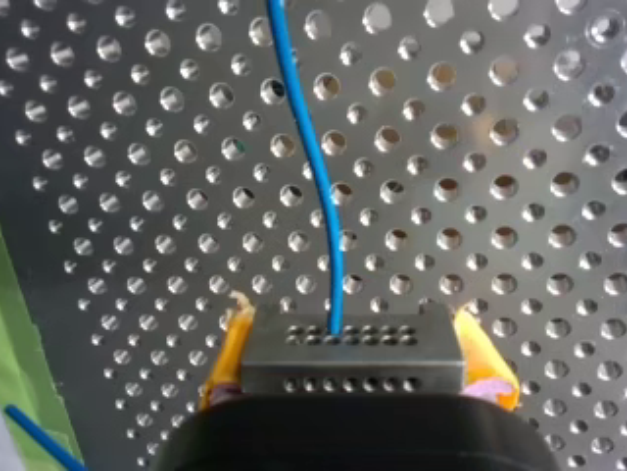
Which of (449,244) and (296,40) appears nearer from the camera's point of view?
(296,40)

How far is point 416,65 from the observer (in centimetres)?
19.9

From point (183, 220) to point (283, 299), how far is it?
54 mm

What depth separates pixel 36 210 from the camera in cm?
26.5

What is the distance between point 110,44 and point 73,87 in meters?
0.025

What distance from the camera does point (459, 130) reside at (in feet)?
0.673

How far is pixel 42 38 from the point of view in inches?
8.98

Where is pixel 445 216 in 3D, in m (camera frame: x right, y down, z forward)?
(0.050, -0.007, 0.220)

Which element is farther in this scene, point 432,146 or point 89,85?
point 89,85

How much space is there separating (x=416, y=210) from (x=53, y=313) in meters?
0.183

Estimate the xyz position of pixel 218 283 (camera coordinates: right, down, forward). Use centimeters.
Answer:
(-4.2, 2.1, 26.3)

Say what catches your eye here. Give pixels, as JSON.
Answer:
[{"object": "blue cable", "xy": [314, 167]}]

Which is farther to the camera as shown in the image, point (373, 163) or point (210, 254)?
point (210, 254)

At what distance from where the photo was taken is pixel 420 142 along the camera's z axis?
210mm

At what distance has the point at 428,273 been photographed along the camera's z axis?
23.2cm

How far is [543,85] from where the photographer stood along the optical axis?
0.630ft

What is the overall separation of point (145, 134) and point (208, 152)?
2.6 centimetres

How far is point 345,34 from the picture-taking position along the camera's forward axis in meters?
0.201
